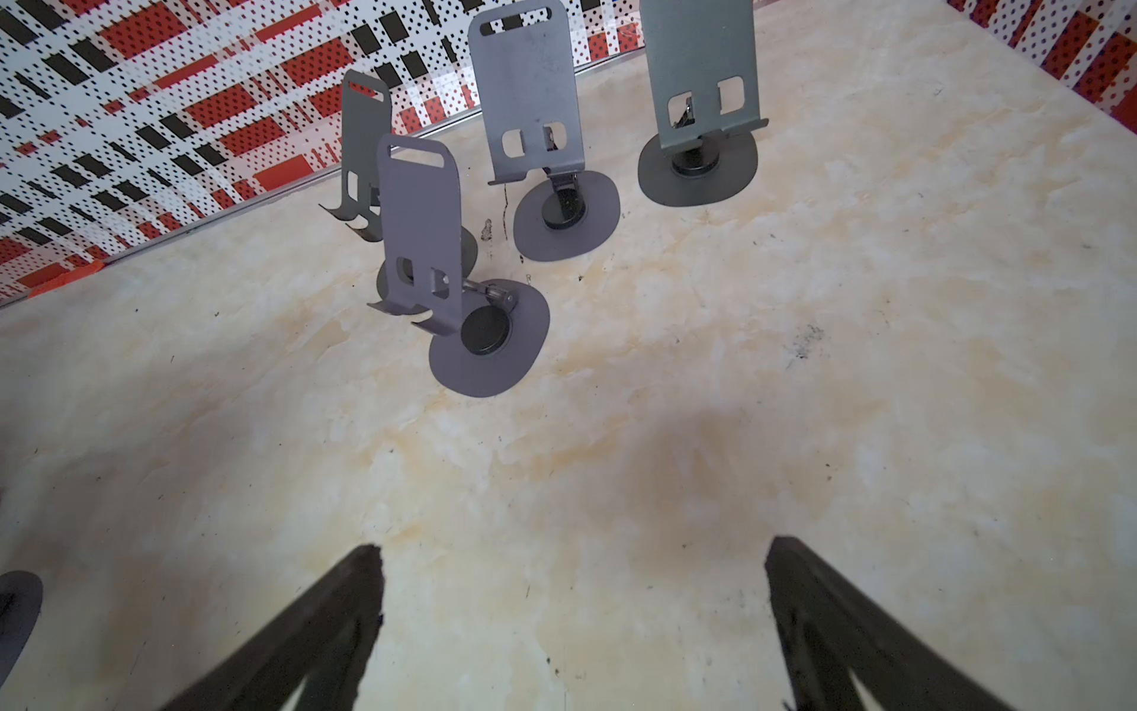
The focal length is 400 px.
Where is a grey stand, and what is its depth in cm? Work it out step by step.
Position in the image: (712, 25)
Edges: (654, 103), (758, 103)
Size in the image = 758 - 654 = 104 px
Physical size ~ 5.9 cm
Depth = focal length * physical size / size in the image = 400 * 5.9 / 104 = 22.7 cm
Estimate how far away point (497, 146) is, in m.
0.245
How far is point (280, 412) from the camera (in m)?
0.285
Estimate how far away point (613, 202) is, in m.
0.293
